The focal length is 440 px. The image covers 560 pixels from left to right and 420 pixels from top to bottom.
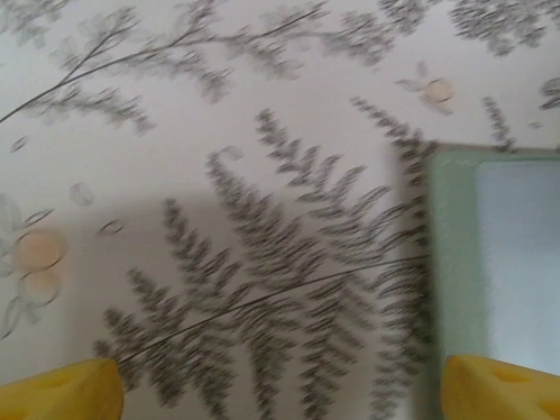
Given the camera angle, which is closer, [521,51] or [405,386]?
[405,386]

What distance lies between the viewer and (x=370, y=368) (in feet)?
0.399

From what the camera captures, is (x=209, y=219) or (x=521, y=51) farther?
(x=521, y=51)

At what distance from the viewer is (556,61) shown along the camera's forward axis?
0.145 metres

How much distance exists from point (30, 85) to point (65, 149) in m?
0.021

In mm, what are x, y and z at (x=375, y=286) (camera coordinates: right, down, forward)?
(27, 22, 125)

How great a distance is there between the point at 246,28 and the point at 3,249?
0.304 feet

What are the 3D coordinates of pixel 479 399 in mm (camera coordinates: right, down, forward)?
(36, 34, 77)

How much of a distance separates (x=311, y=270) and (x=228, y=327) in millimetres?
28

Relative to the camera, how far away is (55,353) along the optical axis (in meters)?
0.112

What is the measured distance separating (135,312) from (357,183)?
0.072 metres

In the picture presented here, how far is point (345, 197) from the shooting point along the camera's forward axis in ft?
0.421

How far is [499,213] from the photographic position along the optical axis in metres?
0.127

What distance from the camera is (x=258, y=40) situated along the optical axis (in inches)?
5.21

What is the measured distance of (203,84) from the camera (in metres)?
0.128

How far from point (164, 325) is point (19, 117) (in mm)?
70

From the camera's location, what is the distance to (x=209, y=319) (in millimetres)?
118

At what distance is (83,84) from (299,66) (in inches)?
2.47

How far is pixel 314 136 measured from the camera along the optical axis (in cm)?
13.0

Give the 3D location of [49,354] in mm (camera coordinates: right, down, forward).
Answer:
(-60, 37, 111)
